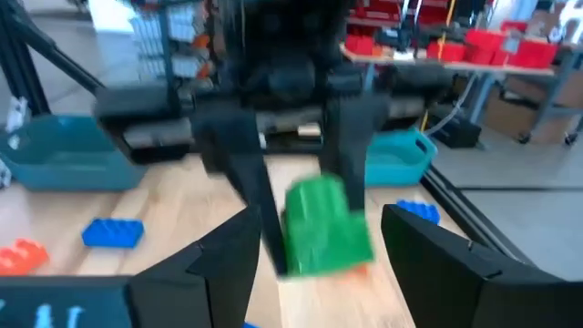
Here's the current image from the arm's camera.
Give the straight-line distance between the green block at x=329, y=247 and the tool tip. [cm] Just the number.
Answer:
1.2
